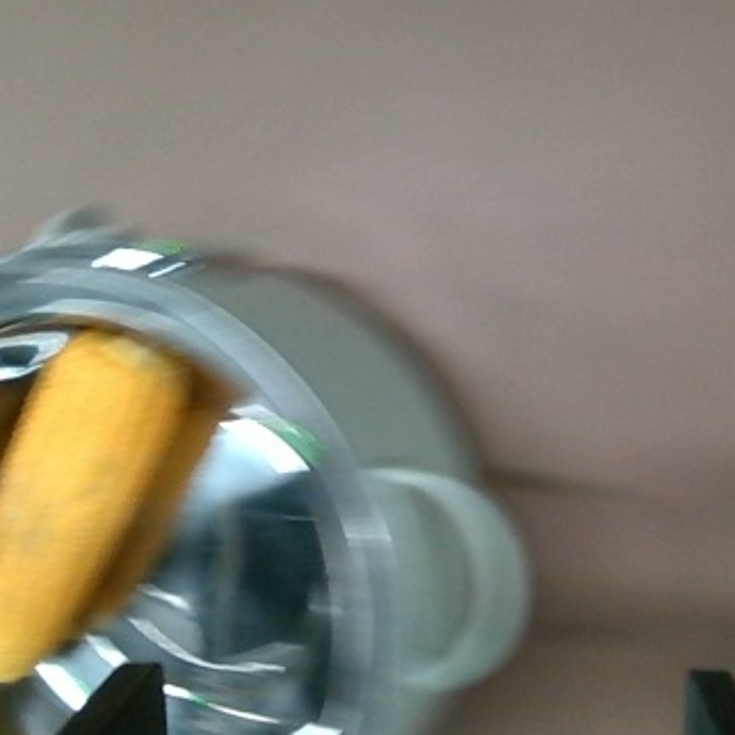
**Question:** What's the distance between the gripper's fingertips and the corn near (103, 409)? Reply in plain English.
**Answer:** The distance from the fingertips to the corn near (103, 409) is 0.193 m.

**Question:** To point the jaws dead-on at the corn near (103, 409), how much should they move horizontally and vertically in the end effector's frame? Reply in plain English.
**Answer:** In the gripper frame, pointing the fingers straight at the corn near (103, 409) calls for a shift of 0.122 m to the left and 0.029 m up.

